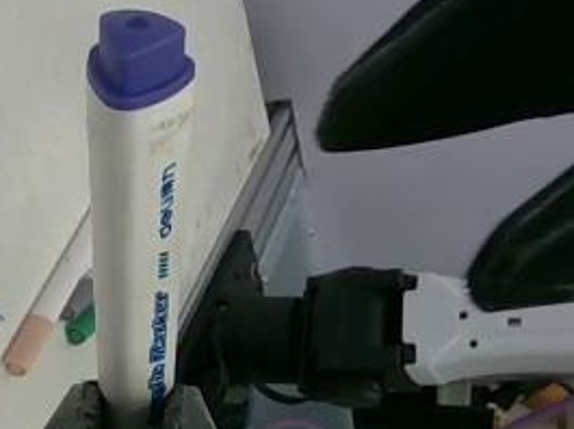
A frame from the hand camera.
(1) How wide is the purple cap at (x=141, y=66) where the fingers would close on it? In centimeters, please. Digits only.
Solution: 1.2
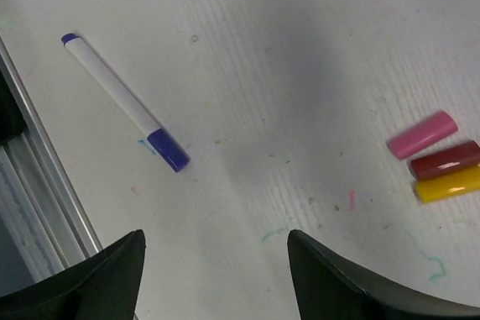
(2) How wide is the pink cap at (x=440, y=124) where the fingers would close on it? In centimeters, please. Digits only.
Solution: 1.2
